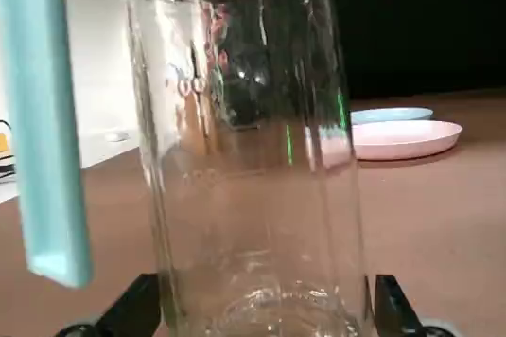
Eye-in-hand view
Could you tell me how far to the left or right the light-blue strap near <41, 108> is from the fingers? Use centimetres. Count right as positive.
-4.0

